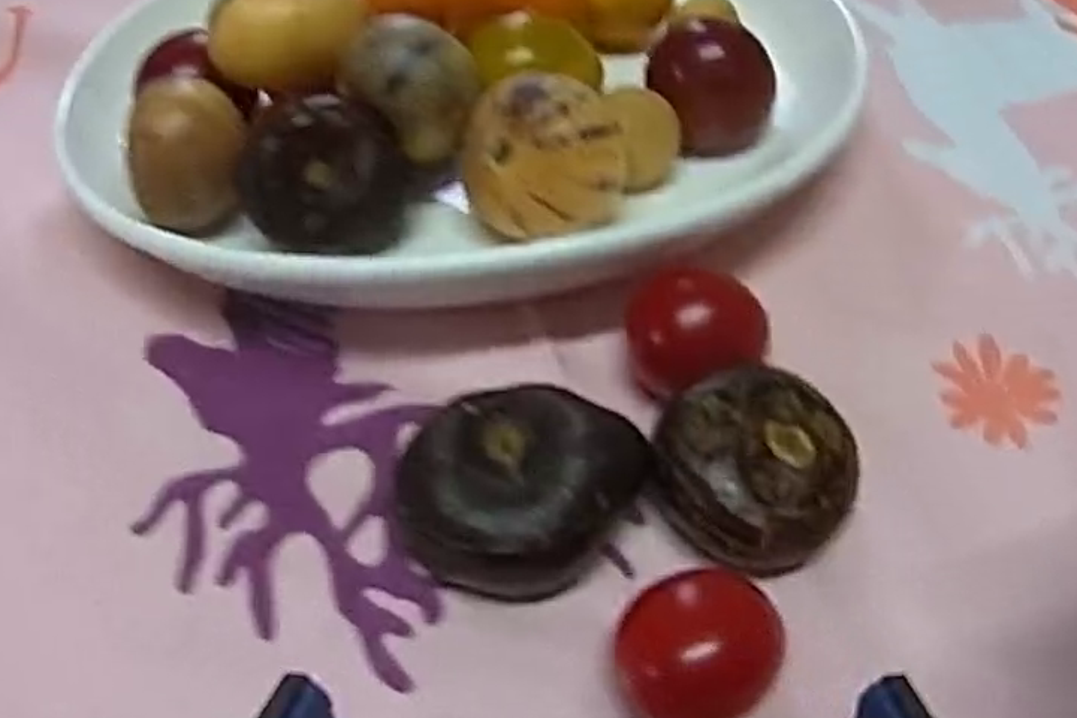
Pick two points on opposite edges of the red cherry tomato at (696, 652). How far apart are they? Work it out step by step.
Real span ≈ 3.0 cm
Endpoints: (622, 690), (777, 613)
Apparent span = √((777 − 622)² + (690 − 613)²) = 173 px
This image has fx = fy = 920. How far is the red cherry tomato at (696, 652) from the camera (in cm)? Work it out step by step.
Distance = focal length × real span / apparent span = 920 × 3.0 / 173 = 16.0 cm
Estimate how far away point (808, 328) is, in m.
0.23
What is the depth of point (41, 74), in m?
0.31
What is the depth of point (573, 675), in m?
0.17
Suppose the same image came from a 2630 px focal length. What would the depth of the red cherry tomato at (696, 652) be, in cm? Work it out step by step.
Distance = focal length × real span / apparent span = 2630 × 3.0 / 173 = 45.6 cm
